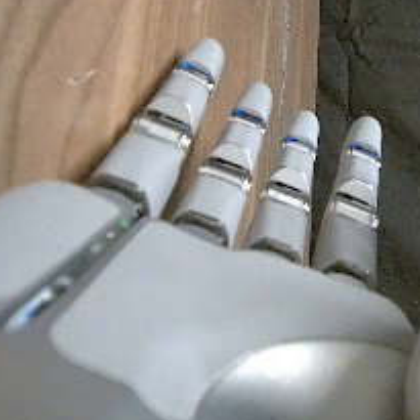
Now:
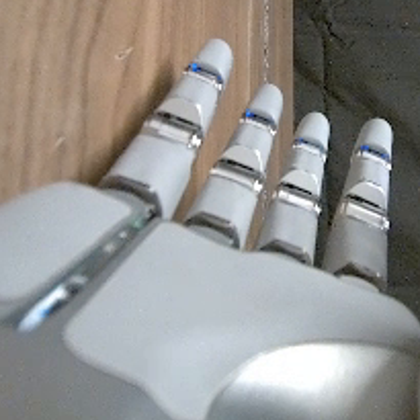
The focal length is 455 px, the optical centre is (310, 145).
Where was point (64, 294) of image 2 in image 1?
on the gripper
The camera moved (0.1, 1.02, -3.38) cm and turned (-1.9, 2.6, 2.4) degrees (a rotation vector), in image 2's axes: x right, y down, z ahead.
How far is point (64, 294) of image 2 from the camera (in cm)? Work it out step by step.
Match in image 1: it moves with the camera, so can't triangulate
Depth ≈ 6.1 cm
